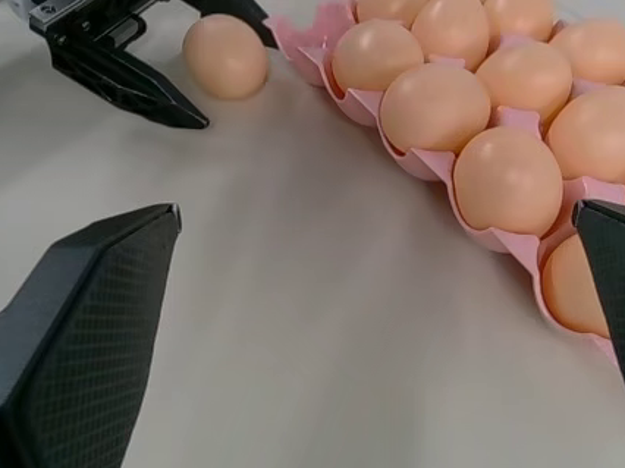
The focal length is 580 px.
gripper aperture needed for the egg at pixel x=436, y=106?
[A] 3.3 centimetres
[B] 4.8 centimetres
[B]
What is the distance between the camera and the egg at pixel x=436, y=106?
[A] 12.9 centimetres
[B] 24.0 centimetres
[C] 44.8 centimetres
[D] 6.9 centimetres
[B]
